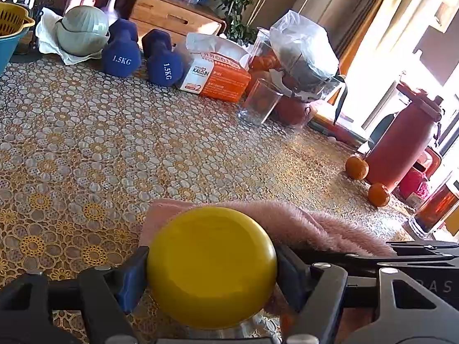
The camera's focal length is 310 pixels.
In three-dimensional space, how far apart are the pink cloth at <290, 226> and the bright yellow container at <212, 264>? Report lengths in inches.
Roughly 2.9 in in a straight line.
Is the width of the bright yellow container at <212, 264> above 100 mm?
No.
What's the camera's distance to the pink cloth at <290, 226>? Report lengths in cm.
That's 17.5 cm.
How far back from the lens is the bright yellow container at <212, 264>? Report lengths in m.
0.116 m, roughly.
